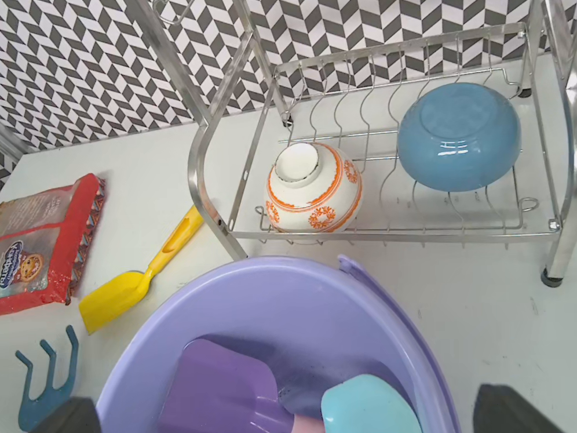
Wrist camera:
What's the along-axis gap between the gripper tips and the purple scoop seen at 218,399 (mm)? Looking down the gripper's axis, the fingertips are behind the purple scoop seen at 218,399 by 129 millimeters.
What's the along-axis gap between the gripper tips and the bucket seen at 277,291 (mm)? Looking down the gripper's axis, the fingertips are behind the bucket seen at 277,291 by 154 millimeters.
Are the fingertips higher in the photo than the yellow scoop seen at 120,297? No.
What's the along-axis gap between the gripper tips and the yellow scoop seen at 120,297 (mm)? Looking down the gripper's axis, the fingertips are behind the yellow scoop seen at 120,297 by 318 millimeters.
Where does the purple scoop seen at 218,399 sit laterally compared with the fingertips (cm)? The TCP must translate sideways to align with the purple scoop seen at 218,399, by 3.5 centimeters left.
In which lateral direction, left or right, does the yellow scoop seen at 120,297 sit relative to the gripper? Relative to the gripper, the yellow scoop seen at 120,297 is on the left.
